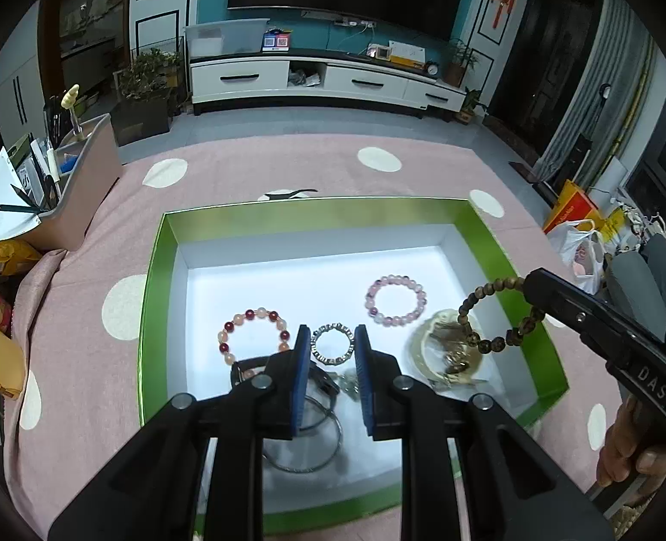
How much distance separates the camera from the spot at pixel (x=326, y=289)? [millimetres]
232 millimetres

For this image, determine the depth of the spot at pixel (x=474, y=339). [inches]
7.5 inches

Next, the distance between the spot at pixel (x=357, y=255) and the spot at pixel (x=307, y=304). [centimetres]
7.3 centimetres

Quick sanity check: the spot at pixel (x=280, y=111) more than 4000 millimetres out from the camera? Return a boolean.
False

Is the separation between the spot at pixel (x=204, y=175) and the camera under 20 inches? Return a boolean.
True

